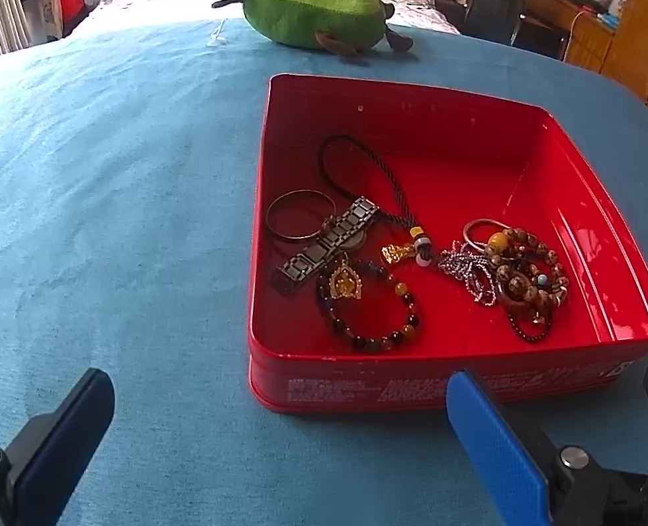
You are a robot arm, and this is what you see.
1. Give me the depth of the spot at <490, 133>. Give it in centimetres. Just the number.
33.2
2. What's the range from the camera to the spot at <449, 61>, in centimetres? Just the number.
49.6
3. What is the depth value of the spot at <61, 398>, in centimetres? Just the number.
18.3
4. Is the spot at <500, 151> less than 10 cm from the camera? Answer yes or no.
no
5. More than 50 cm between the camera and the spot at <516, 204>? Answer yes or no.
no
